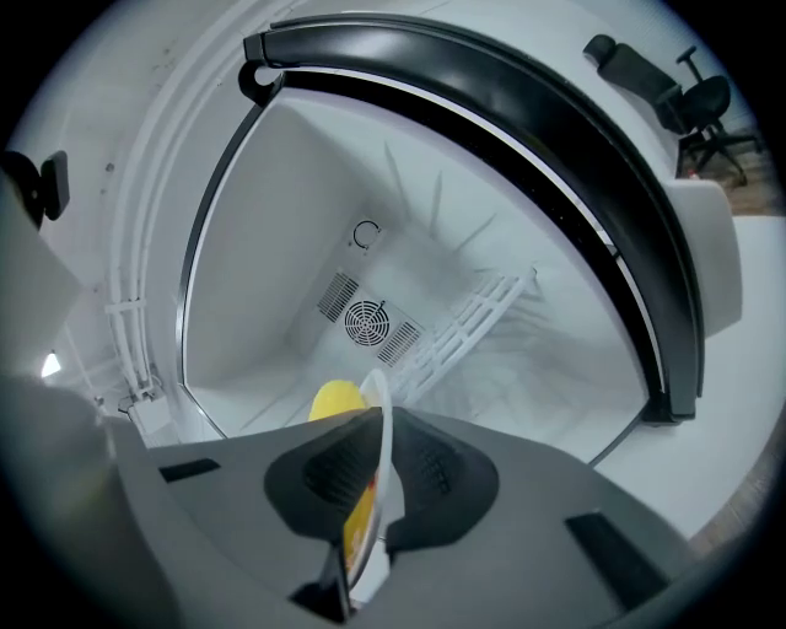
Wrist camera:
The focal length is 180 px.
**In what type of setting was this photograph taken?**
Indoors, in a room

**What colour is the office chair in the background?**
The office chair is black.

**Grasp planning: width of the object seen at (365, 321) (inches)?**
3.3 inches

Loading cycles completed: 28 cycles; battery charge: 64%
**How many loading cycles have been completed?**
28 cycles

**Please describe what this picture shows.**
A gripper holds a pale, thin-edged object, with something yellow beside it, in front of an open white compartment that has a rack and vents inside.

